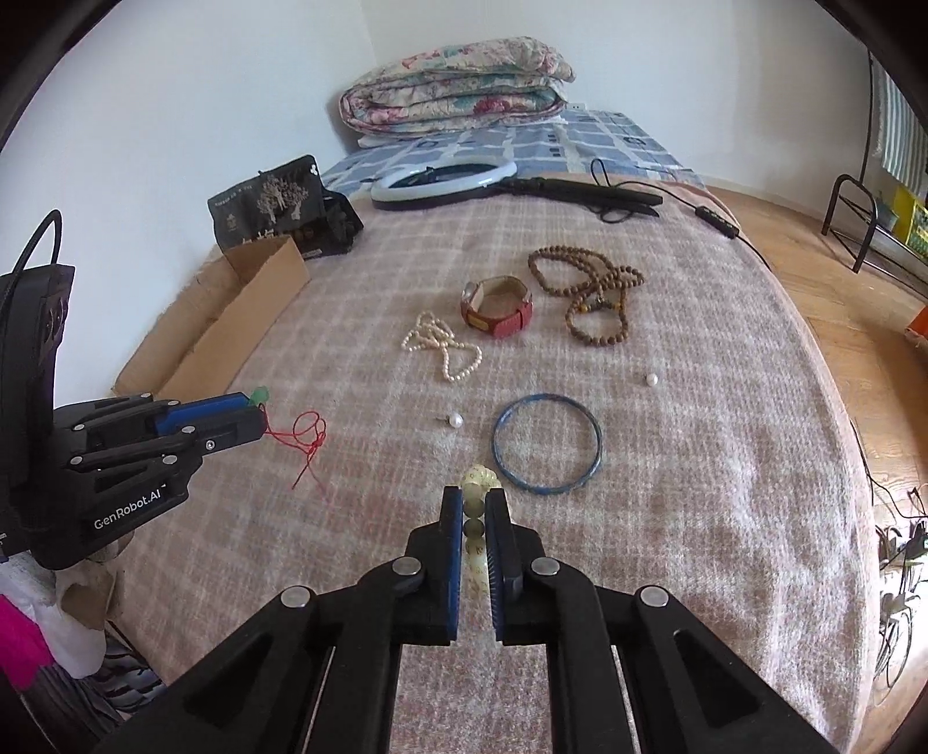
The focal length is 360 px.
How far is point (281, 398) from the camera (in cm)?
28.2
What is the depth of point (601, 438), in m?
0.21
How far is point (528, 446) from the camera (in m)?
0.22
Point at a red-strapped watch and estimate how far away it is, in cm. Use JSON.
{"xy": [485, 320], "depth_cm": 27.2}
